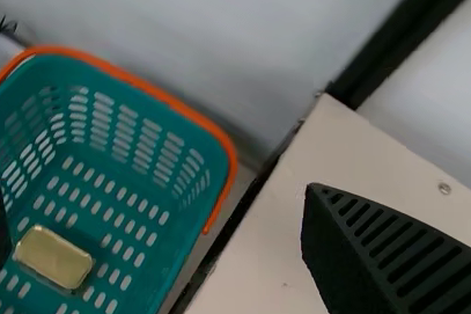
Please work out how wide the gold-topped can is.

Close to 53 millimeters.

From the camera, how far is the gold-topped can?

About 560 millimeters from the camera.

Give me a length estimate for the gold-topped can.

I make the gold-topped can about 94 millimeters.

